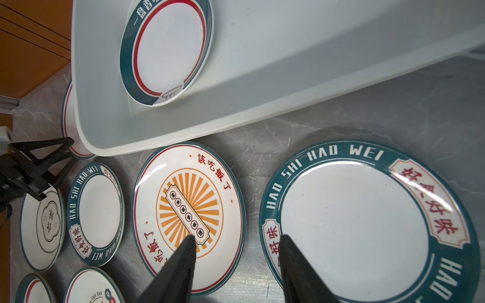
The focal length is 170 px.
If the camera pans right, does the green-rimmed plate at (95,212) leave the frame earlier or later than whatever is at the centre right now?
earlier
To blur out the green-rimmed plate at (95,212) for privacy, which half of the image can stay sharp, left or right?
right
